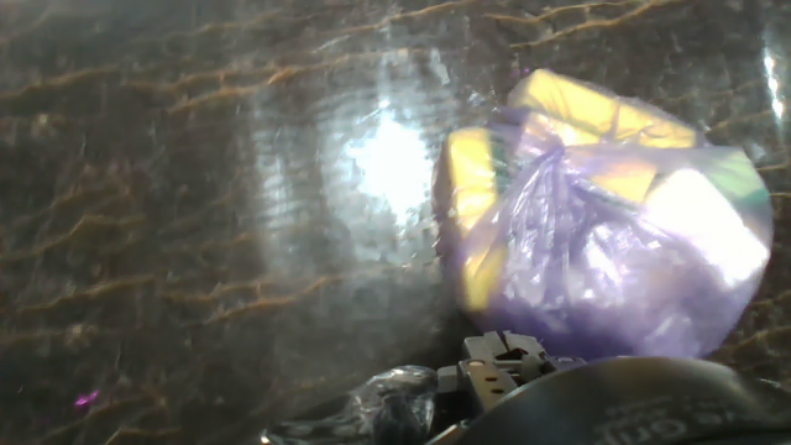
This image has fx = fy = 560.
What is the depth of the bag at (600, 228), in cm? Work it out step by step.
Actual span: about 17.5 cm
Edges: (437, 174), (760, 281)
Apparent span = sqrt((760 - 437)^2 + (281 - 174)^2) = 340 px
Depth = focal length * actual span / apparent span = 560 * 17.5 / 340 = 28.8 cm
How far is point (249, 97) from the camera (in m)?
0.394
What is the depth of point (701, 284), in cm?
26.9
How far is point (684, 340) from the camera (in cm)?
26.9
